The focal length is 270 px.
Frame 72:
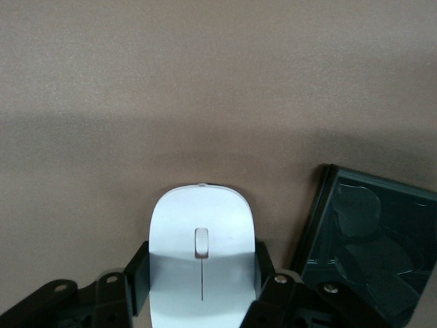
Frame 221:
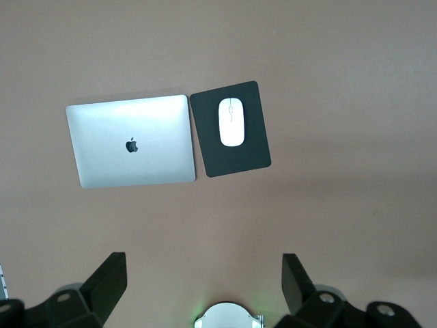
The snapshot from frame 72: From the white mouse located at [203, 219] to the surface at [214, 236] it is 1.1 cm.
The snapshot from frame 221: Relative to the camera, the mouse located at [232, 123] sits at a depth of 62.3 cm.
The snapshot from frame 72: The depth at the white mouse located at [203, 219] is 13.8 cm.
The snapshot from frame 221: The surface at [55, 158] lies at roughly 68.2 cm from the camera.
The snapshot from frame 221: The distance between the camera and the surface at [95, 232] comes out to 72.1 cm.
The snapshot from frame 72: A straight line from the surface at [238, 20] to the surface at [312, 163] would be 8.3 cm long.
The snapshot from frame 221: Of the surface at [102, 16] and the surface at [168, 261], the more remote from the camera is the surface at [168, 261].
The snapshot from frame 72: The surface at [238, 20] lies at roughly 13.2 cm from the camera.
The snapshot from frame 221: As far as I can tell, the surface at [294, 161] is 65.1 cm from the camera.
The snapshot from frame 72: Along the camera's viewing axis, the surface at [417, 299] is 14.6 cm out.
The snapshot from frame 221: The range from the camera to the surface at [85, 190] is 69.6 cm.
